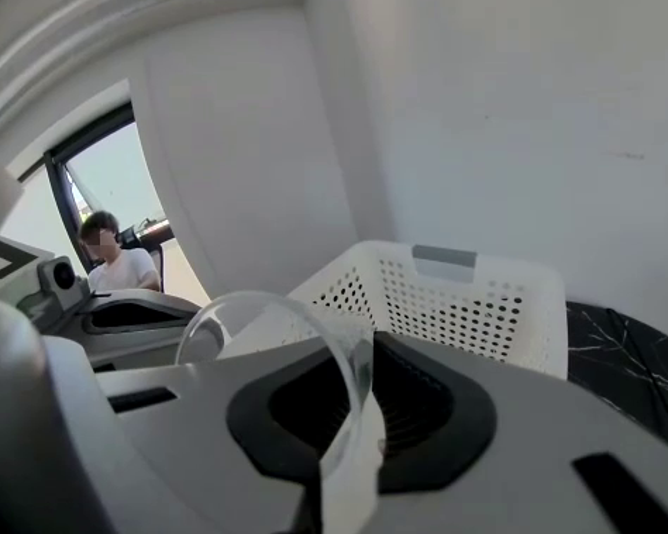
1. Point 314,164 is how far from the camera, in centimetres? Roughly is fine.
Roughly 118 centimetres from the viewpoint.
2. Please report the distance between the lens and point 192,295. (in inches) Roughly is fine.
Somewhere near 61 inches.
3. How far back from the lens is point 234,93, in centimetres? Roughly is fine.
Its depth is about 89 centimetres.
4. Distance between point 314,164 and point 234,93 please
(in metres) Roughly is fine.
Estimated: 0.61 metres.
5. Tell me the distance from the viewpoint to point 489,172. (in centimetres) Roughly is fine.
Approximately 36 centimetres.
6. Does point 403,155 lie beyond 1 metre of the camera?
No.
